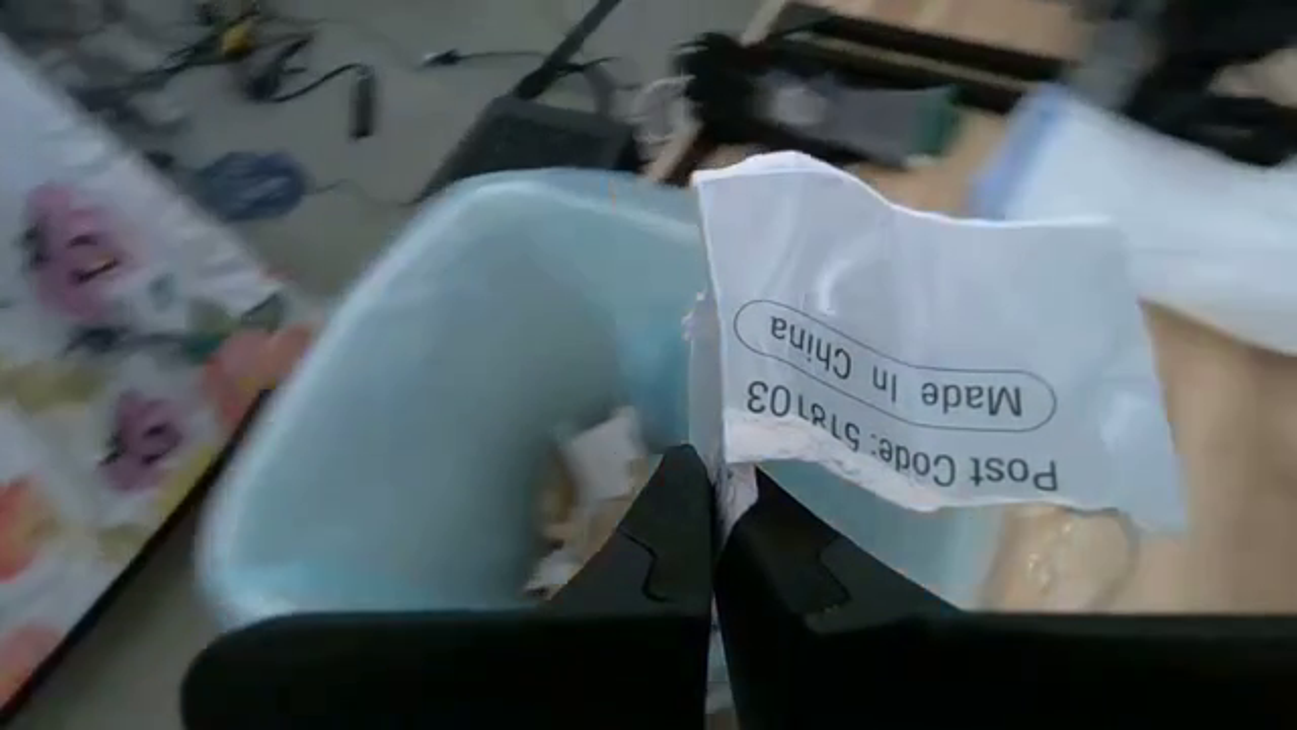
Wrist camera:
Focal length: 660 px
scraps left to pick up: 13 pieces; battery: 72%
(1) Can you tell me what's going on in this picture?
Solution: A black gripper holds a torn piece of white printed paper over a light blue container with scraps inside, with cables and a floral-patterned surface in the blurry background.
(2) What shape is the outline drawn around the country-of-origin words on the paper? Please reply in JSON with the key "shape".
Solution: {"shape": "elongated rounded oval"}
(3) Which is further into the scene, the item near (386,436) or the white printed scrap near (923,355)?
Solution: item near (386,436)
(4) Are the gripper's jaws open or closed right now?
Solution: Closed on something
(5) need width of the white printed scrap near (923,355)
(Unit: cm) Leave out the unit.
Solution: 6.2
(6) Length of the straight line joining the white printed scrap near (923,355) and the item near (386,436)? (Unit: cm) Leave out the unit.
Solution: 23.6
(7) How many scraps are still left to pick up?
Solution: 13 pieces
